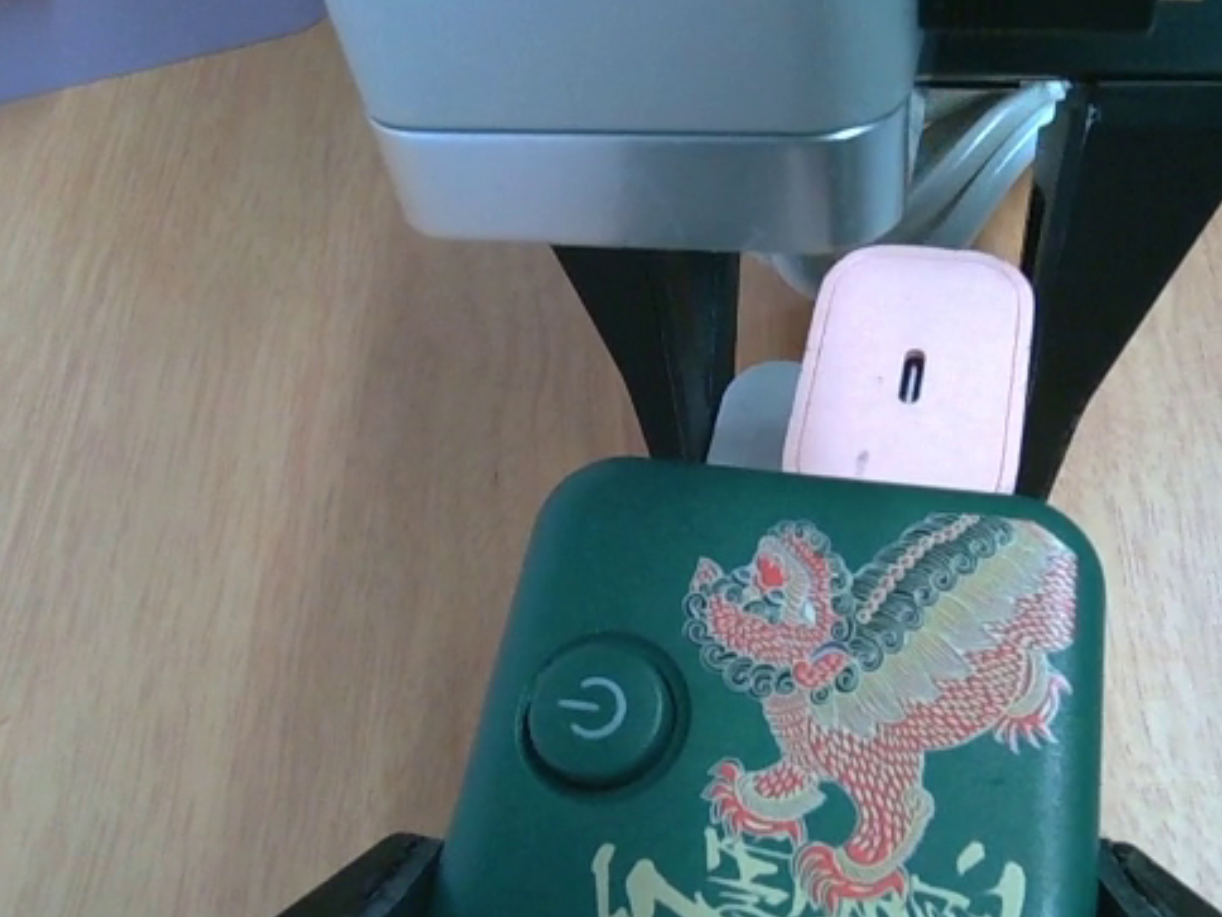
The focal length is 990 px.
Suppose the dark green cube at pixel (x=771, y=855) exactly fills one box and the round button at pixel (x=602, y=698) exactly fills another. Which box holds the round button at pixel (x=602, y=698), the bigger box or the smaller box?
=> the smaller box
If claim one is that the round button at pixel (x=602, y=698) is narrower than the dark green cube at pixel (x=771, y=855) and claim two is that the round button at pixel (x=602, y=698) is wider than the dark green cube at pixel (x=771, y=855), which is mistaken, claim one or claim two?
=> claim two
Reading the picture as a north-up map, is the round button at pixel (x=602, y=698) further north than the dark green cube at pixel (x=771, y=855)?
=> yes
